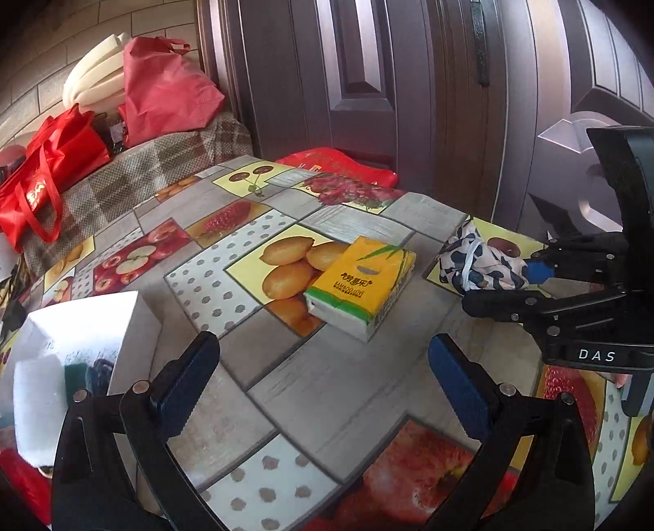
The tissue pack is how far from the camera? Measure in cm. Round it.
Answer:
Approximately 17 centimeters
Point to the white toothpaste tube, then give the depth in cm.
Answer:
There isn't a white toothpaste tube in this view.
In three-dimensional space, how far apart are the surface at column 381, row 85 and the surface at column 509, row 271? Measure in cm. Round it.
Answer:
Approximately 57 centimeters
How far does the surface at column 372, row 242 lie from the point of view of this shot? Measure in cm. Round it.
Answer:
Approximately 20 centimeters
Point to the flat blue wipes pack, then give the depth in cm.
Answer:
I can't answer that: there isn't a flat blue wipes pack in the photo.
